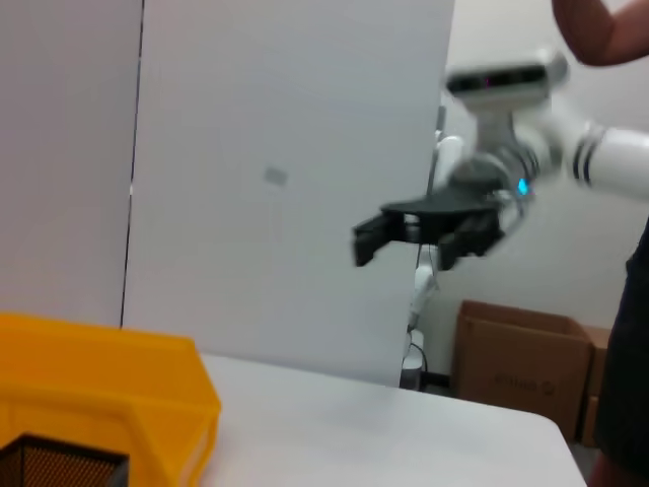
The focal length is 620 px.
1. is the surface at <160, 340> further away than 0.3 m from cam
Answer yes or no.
Yes
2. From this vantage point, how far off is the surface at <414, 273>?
0.83 m
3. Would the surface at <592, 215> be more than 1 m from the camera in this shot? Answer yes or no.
Yes
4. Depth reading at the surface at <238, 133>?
0.83 m
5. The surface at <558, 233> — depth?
2.83 m
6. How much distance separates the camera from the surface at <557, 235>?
2.83 m
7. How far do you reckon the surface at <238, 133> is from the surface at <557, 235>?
2.33 m
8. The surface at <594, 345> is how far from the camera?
2.51 m
